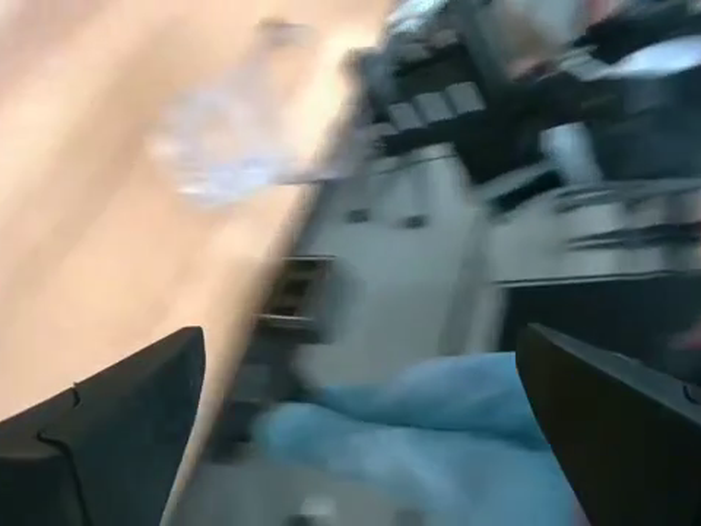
closest between point (627, 479) and point (85, 27): Point (627, 479).
real distance point (627, 479) to point (475, 135): 63.4 centimetres.
point (418, 336) z-depth: 201.1 centimetres.
estimated depth of point (238, 218): 29.5 centimetres.
point (662, 456) range from camera: 7.0 centimetres.
point (189, 344) to point (238, 218) straight line: 20.9 centimetres.
range point (85, 27) to point (418, 336): 188.1 centimetres.
